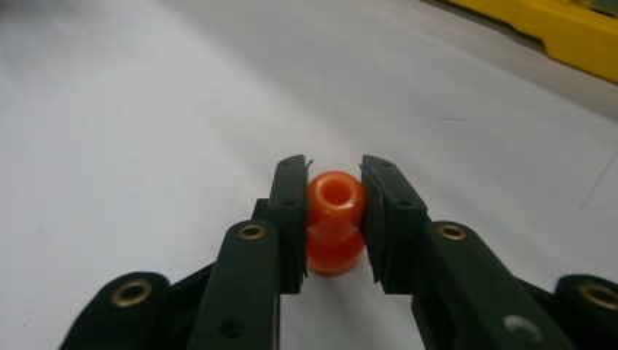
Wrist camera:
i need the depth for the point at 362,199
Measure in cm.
Looks like 9.2cm.
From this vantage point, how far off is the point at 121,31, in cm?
About 21.9cm from the camera.
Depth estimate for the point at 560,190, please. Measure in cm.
It's roughly 13.7cm from the lens.
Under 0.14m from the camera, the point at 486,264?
Yes
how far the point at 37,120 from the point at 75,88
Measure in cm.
I'd say 2.8cm.
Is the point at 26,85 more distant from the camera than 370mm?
No
